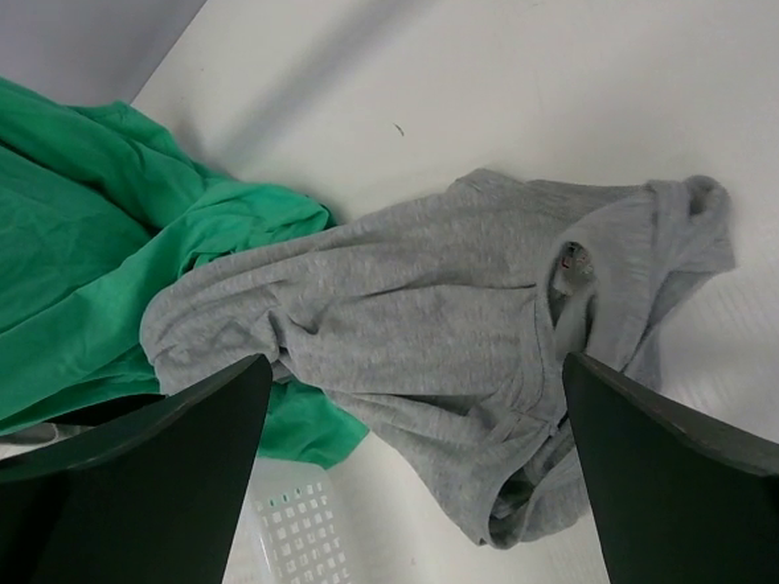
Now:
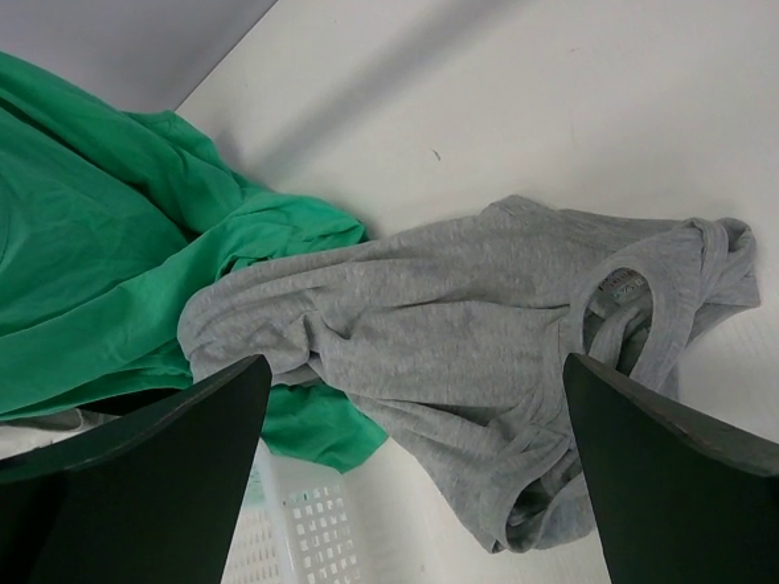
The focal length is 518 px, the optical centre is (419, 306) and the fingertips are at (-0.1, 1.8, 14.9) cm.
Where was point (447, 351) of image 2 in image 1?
[421, 339]
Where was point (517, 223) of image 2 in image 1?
[485, 199]
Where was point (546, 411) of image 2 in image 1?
[527, 397]
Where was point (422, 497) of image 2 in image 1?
[407, 490]
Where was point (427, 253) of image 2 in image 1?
[394, 236]
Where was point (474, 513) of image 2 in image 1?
[458, 506]
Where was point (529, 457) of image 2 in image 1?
[510, 447]
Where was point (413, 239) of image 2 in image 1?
[377, 223]
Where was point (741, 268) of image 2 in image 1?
[710, 231]
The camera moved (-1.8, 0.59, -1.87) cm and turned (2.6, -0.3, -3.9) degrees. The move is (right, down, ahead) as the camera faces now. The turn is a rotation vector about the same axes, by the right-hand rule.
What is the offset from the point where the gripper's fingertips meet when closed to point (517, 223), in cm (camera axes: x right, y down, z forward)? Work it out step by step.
Same point in image 1: (485, 199)
Lens distortion: small
Without the rotation = (485, 199) rotated by (-2.6, 0.3, 3.9) degrees = (493, 228)
Parallax in x = 493 - 517 = -24 px
Pixels from centre = 493 - 419 = 74 px
Depth = (focal length · move right - pixels from centre · move ahead) / parallax = (518 · (-1.8) - 74 · (-1.87)) / (-24) = (-932.4 - (-138.38)) / (-24) = -794.02 / (-24) = 33.1 cm
Right of the camera = (x - centre x) · depth / focal length = (517 - 419) · 33.1 / 518 = 6.3 cm
Down from the camera = (y - centre y) · depth / focal length = (223 - 306) · 33.1 / 518 = -5.3 cm
Offset = (right, down, depth) - fingertips = (6.3, -5.3, 33.1) - (-0.1, 1.8, 14.9) = (6.4, -7.1, 18.2) cm
Would closing now pinch that exact spot? no
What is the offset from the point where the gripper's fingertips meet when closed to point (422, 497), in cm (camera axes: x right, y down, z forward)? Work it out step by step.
Same point in image 1: (407, 490)
Lens distortion: small
Without the rotation = (407, 490) rotated by (-2.6, 0.3, 3.9) degrees = (396, 516)
Parallax in x = 396 - 422 = -26 px
Pixels from centre = 396 - 419 = -23 px
Depth = (focal length · move right - pixels from centre · move ahead) / parallax = (518 · (-1.8) - (-23) · (-1.87)) / (-26) = (-932.4 - 43.01) / (-26) = -975.41 / (-26) = 37.5 cm
Right of the camera = (x - centre x) · depth / focal length = (422 - 419) · 37.5 / 518 = 0.2 cm
Down from the camera = (y - centre y) · depth / focal length = (497 - 306) · 37.5 / 518 = 13.8 cm
Offset = (right, down, depth) - fingertips = (0.2, 13.8, 37.5) - (-0.1, 1.8, 14.9) = (0.3, 12.0, 22.6) cm
Would closing now pinch that exact spot? no
